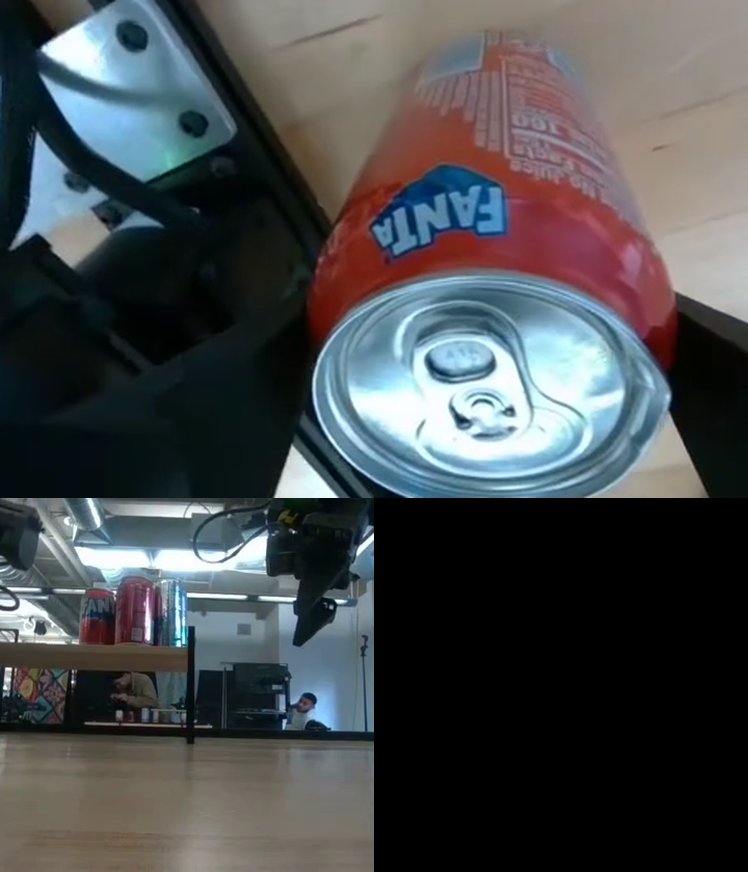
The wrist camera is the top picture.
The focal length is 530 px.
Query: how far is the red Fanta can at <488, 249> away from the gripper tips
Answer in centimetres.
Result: Around 3.5 centimetres to the red Fanta can at <488, 249>.
